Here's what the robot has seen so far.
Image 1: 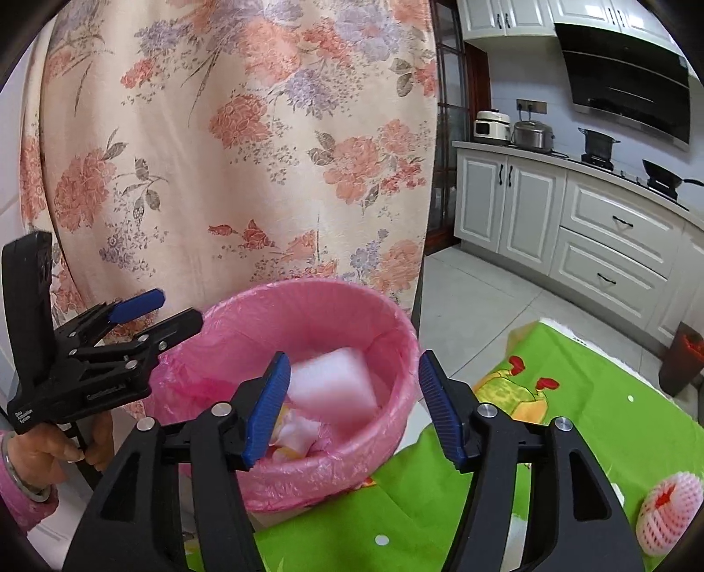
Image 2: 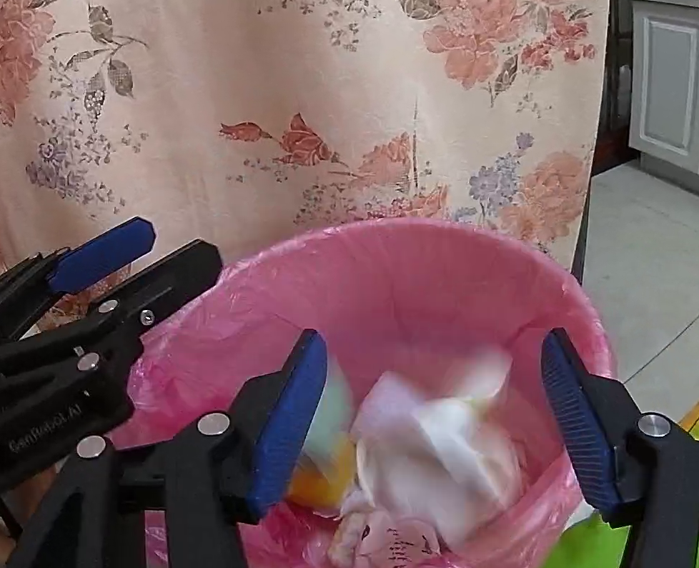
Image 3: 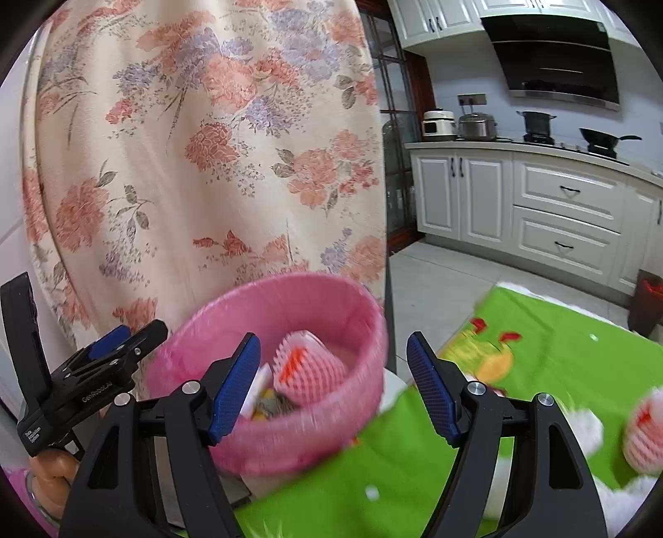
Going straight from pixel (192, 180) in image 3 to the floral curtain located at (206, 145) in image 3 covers six centimetres.
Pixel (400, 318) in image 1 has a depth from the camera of twenty-five centimetres.
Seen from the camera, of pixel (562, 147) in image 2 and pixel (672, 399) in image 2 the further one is pixel (672, 399) in image 2.
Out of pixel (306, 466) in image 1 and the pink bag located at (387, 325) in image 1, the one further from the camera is the pink bag located at (387, 325) in image 1.
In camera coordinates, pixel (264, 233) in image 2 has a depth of thirty-eight centimetres.
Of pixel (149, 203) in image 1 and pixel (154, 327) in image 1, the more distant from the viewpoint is pixel (149, 203) in image 1.
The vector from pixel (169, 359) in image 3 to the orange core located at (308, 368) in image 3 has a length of fifteen centimetres.
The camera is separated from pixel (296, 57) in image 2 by twenty-eight centimetres.
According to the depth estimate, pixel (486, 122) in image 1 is one hundred thirty-six centimetres from the camera.
